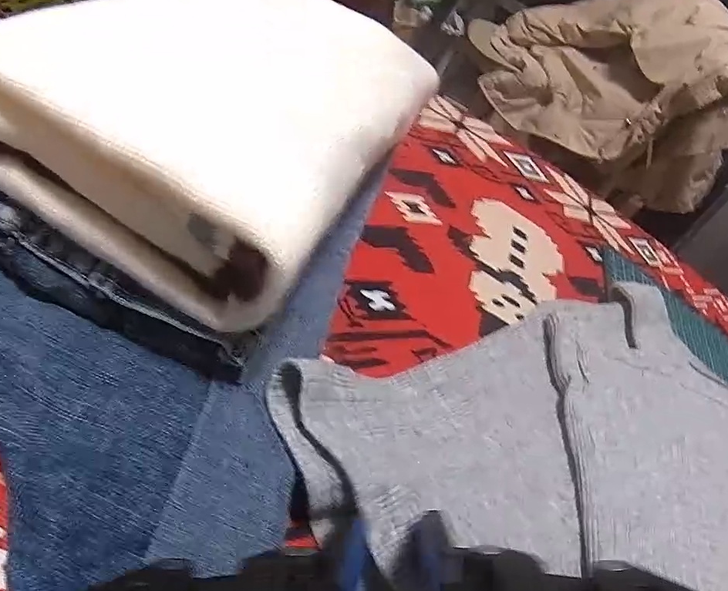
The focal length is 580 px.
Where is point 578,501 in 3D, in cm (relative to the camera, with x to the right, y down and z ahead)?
(8.7, 8.2, 21.1)

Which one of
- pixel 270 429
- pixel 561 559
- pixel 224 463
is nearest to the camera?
pixel 224 463

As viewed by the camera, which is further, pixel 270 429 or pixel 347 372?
pixel 347 372

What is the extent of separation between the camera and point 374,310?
252 mm

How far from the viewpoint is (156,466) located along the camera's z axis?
13.9cm

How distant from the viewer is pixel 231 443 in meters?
0.152

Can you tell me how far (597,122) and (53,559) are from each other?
1.052 m

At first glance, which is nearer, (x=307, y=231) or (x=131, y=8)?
(x=307, y=231)

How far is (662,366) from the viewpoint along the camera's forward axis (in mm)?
307

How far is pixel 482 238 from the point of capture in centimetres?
33.9

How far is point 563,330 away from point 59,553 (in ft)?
0.815

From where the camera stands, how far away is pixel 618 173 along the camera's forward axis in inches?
41.59

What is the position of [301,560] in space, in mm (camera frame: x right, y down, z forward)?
(-12, 49, 100)

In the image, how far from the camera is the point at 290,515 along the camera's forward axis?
0.530ft

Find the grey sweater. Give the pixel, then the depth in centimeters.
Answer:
(667, 464), 25.2 centimeters

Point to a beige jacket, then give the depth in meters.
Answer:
(621, 78), 0.955 meters

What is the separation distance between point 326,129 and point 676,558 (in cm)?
23.1

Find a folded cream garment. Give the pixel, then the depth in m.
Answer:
(197,125), 0.161 m

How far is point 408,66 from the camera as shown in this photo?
278 millimetres

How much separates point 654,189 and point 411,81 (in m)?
1.068
